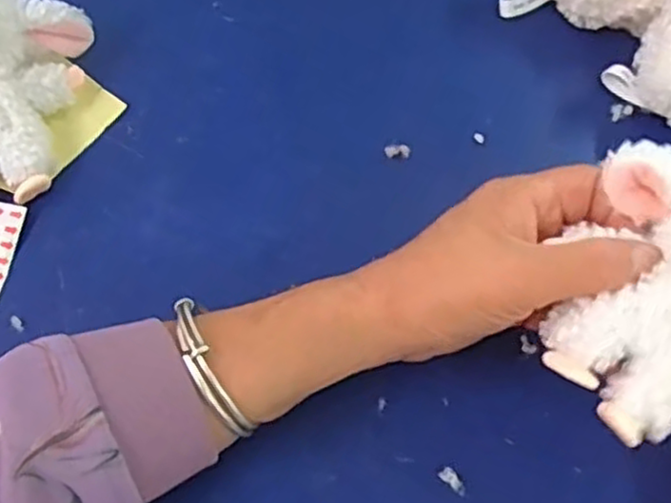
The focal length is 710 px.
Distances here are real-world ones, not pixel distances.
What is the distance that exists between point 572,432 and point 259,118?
23.8 cm

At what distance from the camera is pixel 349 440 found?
1.149 ft

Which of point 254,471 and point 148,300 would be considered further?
point 148,300

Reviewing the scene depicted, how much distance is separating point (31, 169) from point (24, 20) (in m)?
0.087

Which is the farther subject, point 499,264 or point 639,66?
point 639,66

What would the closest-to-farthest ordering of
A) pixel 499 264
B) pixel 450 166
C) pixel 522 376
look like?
pixel 499 264, pixel 522 376, pixel 450 166

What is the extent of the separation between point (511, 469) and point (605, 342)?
0.088 m

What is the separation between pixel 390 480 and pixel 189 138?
0.715 feet

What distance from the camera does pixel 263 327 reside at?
31.2cm

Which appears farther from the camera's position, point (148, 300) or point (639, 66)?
point (639, 66)

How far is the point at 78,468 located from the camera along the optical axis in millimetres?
272

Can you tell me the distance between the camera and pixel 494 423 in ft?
1.184

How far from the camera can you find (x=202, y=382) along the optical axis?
0.990 ft

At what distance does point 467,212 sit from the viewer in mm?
331

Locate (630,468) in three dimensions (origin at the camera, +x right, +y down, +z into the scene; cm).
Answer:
(13.5, 10.2, 35.3)

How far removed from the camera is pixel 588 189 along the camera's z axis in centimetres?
33.7

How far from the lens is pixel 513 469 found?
1.158ft

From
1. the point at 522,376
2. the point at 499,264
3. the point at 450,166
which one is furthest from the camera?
the point at 450,166

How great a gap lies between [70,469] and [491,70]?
1.075ft

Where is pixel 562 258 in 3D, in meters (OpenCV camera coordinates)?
(0.091, 0.003, 0.308)

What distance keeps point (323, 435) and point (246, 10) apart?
272 mm

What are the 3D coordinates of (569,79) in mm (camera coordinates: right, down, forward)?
(133, -99, 442)

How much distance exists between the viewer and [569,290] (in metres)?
0.309
